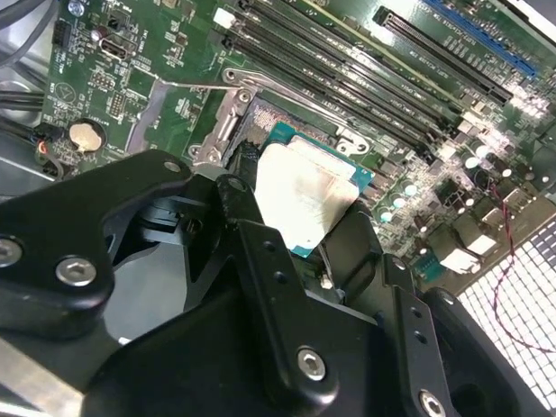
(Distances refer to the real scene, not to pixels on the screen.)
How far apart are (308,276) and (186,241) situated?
0.204 meters

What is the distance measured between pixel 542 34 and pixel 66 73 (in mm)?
237

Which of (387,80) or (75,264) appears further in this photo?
(387,80)

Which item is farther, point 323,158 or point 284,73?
point 284,73

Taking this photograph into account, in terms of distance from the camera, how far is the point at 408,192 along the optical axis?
0.802 ft

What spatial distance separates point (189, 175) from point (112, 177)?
0.023m

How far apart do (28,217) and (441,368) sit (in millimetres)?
89

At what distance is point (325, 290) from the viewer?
304 millimetres

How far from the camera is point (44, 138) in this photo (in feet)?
0.712

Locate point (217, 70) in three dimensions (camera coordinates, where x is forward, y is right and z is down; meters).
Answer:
(0.207, -0.035, -0.080)

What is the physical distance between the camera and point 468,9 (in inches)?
5.77

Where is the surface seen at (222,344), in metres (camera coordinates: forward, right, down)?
(0.066, -0.010, 0.025)

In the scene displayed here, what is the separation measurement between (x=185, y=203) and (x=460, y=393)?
0.296 feet

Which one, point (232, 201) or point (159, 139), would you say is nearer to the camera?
point (232, 201)

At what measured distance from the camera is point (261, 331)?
0.216 ft

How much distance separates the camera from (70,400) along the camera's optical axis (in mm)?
53

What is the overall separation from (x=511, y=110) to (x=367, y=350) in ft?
0.672

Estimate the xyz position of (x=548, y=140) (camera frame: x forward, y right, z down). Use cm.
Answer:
(22.5, 17.1, -4.3)

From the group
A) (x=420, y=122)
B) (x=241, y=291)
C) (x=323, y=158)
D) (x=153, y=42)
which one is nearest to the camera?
(x=241, y=291)

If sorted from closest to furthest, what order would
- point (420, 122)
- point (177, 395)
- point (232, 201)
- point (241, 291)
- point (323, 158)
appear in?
1. point (177, 395)
2. point (241, 291)
3. point (232, 201)
4. point (323, 158)
5. point (420, 122)

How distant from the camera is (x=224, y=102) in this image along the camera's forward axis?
21.3 centimetres

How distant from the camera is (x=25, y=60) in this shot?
220mm

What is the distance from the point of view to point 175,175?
0.100 m
